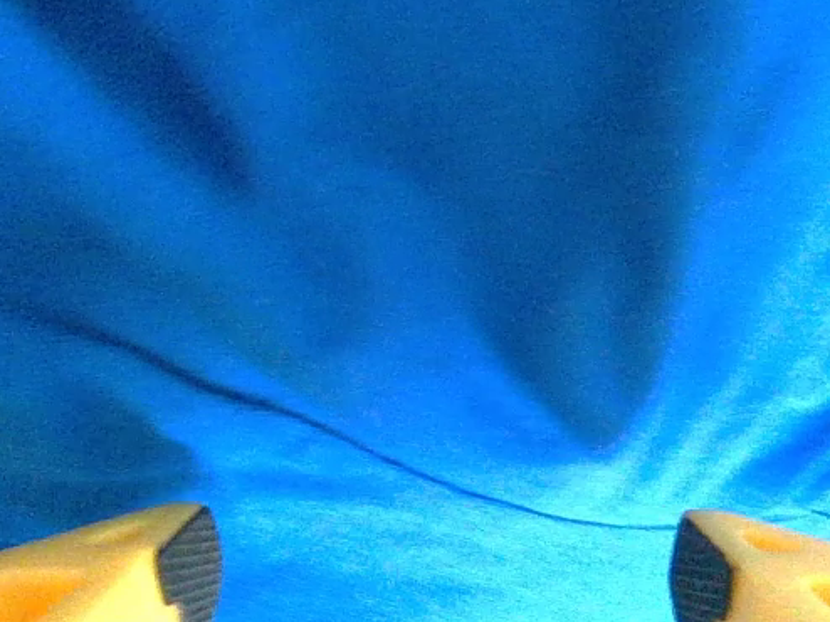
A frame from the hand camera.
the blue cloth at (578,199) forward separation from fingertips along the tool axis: 2.3 cm
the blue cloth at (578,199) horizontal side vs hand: right
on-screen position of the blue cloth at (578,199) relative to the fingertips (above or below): above
